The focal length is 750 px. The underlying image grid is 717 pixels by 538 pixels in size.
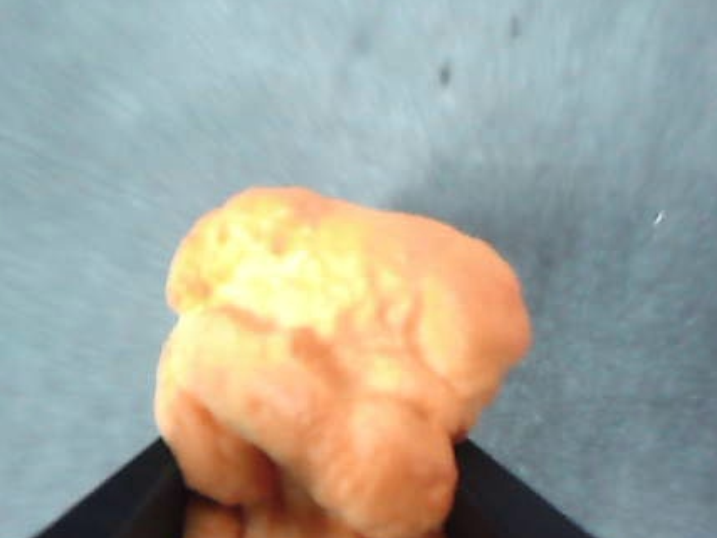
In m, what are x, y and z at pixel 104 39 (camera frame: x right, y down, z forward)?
(-0.073, -0.066, 0.212)

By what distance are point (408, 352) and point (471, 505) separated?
20 millimetres

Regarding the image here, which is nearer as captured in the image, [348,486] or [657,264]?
[348,486]

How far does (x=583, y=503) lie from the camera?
0.181 m

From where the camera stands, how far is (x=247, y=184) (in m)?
0.202

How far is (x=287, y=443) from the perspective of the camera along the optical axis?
0.282 ft

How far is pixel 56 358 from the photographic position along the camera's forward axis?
0.195m

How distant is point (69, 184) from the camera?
0.205 meters

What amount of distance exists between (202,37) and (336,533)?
0.160m

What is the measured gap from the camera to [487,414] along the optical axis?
186mm

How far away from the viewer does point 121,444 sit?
0.190 metres

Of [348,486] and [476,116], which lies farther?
[476,116]

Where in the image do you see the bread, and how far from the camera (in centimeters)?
(329, 350), 9.2 centimeters

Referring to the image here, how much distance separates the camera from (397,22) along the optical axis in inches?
8.19

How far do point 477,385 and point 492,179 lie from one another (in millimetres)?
111

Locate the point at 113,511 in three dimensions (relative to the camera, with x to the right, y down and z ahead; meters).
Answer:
(-0.029, 0.029, 0.089)

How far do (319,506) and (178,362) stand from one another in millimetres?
25

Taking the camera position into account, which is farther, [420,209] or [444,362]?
[420,209]
